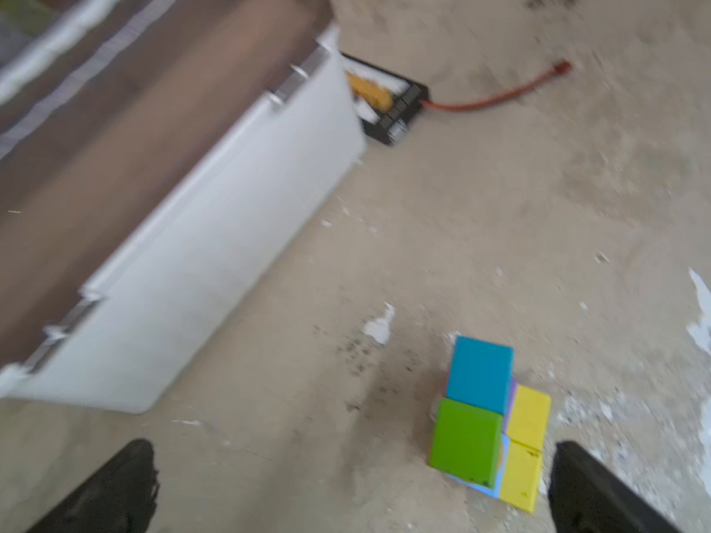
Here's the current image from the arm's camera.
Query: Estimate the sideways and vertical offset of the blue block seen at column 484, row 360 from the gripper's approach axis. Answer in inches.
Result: 2.7 to the right and 2.1 down
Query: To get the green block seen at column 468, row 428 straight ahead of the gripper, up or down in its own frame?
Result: down
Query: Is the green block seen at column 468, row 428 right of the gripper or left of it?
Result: right
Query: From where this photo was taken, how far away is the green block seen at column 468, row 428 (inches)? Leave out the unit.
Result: 7.5
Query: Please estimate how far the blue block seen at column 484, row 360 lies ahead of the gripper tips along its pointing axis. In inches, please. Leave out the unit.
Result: 3.6
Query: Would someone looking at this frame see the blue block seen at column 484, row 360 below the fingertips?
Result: no
